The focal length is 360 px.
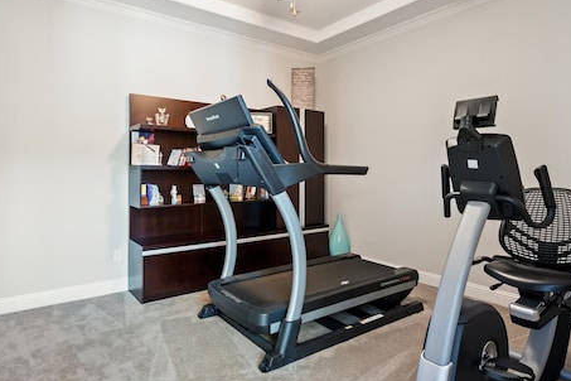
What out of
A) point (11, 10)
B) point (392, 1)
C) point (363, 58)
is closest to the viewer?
point (11, 10)

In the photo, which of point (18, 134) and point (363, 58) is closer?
point (18, 134)

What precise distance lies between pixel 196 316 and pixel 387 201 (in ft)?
7.94

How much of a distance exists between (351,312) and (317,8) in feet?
10.2

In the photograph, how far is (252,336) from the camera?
248cm

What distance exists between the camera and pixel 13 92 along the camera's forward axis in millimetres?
2809

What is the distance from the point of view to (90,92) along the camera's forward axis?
10.4 ft

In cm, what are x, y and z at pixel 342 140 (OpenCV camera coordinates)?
(72, -65, 462)

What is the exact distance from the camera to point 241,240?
142 inches

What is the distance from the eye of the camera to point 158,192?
3.46m

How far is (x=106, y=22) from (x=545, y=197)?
3.64 meters

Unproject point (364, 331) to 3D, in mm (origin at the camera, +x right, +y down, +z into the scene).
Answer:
(563, 1004, 2662)

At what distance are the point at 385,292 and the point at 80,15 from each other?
358 centimetres

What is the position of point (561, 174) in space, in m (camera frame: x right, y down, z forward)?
(2.13, -0.13, 2.89)

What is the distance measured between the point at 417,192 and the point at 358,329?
5.80 feet

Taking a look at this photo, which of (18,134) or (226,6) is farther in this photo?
(226,6)

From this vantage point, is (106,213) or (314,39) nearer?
(106,213)

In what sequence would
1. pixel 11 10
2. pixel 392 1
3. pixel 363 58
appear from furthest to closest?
pixel 363 58 > pixel 392 1 > pixel 11 10

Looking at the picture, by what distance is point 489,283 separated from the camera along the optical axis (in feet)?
11.0

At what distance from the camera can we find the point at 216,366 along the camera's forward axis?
2161 mm

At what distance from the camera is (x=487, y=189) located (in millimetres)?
1413

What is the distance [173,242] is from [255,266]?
3.02ft

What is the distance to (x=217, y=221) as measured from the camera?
3955 mm
